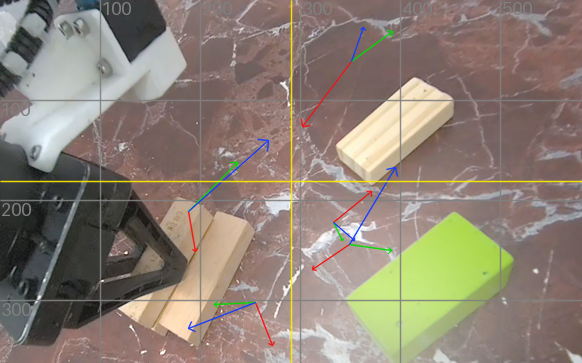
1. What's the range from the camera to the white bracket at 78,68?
approx. 16.3cm
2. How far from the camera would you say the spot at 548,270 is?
approx. 19.7cm
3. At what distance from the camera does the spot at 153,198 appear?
approx. 29.5cm
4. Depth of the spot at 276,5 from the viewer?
approx. 37.3cm
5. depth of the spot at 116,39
approx. 16.4cm
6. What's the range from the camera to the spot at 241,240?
approx. 23.7cm
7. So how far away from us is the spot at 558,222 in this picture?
approx. 20.6cm
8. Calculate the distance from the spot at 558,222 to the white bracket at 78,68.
approx. 22.7cm
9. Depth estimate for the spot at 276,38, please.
approx. 34.7cm
